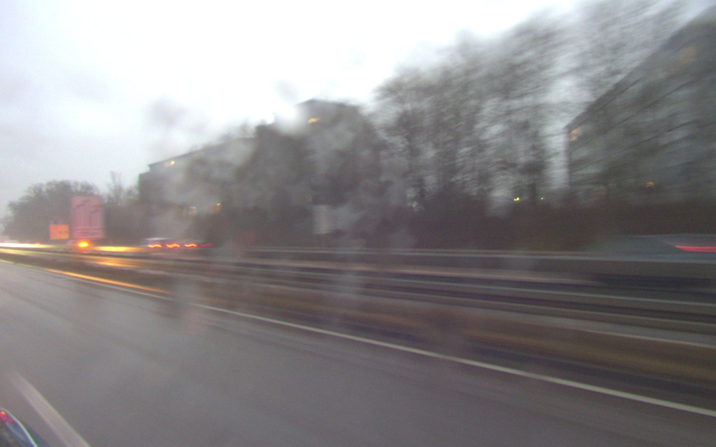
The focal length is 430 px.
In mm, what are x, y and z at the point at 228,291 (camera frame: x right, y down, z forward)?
(-3438, 1764, 11479)

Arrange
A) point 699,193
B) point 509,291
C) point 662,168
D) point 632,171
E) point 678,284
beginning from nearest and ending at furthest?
point 678,284
point 509,291
point 699,193
point 662,168
point 632,171

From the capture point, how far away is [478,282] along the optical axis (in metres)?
6.87

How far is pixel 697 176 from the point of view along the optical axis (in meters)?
22.4

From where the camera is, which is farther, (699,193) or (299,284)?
(699,193)

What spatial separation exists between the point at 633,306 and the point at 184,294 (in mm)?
10339

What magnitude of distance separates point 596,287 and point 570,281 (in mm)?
390

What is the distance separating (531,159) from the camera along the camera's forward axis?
28.0 metres

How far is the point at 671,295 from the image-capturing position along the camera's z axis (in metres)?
5.11

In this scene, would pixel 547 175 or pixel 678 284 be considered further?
pixel 547 175

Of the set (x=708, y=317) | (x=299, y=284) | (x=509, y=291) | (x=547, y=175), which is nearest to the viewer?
(x=708, y=317)

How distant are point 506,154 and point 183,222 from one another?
161 ft

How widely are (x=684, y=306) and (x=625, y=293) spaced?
0.95 m

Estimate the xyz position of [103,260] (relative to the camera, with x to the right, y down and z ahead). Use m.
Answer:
(-12.09, 1.70, 20.74)

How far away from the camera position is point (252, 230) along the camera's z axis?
46.4 meters

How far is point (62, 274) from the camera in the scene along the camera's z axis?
64.8ft

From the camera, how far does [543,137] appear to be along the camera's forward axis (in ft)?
81.4

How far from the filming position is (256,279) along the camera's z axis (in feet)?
32.3

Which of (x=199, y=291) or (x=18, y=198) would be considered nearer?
(x=199, y=291)

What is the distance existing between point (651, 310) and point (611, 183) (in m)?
22.4

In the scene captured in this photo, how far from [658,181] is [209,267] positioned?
2341 centimetres

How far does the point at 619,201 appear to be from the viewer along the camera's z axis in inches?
800

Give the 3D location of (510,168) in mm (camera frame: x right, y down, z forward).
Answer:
(9550, -3300, 26454)
